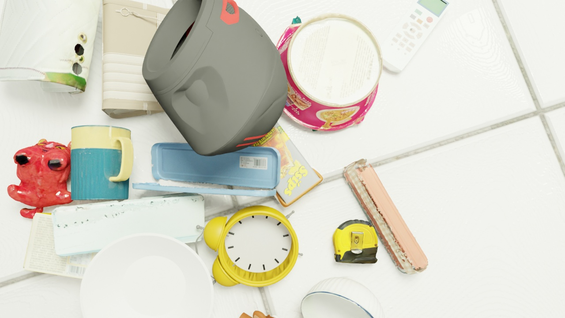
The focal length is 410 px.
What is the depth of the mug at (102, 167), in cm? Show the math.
Edge pixels: (101, 125), (101, 199)
True size ≈ 10.9 cm
Size in pixels = 199 − 125 = 74 px
Depth = focal length × true size / size in pixels = 410 × 10.9 / 74 = 60.4 cm
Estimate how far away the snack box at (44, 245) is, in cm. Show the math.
Edge pixels: (29, 239), (95, 253)
True size ≈ 10.1 cm
Size in pixels = √((95 − 29)² + (253 − 239)²) = 67 px
Depth = focal length × true size / size in pixels = 410 × 10.1 / 67 = 61.8 cm
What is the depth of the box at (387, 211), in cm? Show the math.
Edge pixels: (351, 163), (417, 272)
True size ≈ 19.3 cm
Size in pixels = √((417 − 351)² + (272 − 163)²) = 127 px
Depth = focal length × true size / size in pixels = 410 × 19.3 / 127 = 62.3 cm
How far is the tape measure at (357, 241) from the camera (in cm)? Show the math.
Edge pixels: (332, 241), (377, 241)
True size ≈ 6.7 cm
Size in pixels = 377 − 332 = 45 px
Depth = focal length × true size / size in pixels = 410 × 6.7 / 45 = 61.0 cm
